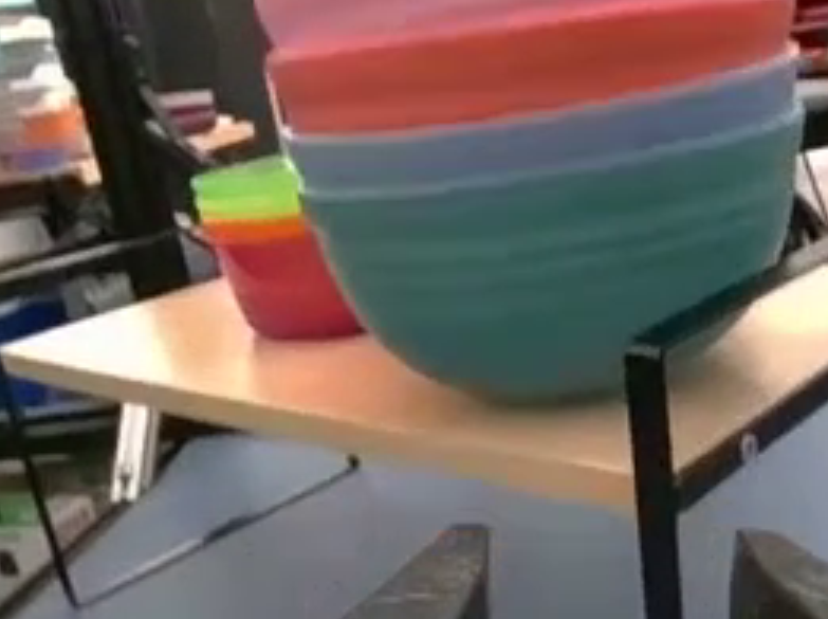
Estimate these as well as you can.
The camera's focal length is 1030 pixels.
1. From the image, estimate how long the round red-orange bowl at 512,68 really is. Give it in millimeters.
135 millimeters
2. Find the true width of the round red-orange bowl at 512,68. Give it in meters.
0.020 meters
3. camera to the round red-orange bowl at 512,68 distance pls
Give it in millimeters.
236 millimeters
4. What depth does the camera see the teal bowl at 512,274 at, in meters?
0.258 meters
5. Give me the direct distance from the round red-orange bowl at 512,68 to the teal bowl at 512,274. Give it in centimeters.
5.0 centimeters
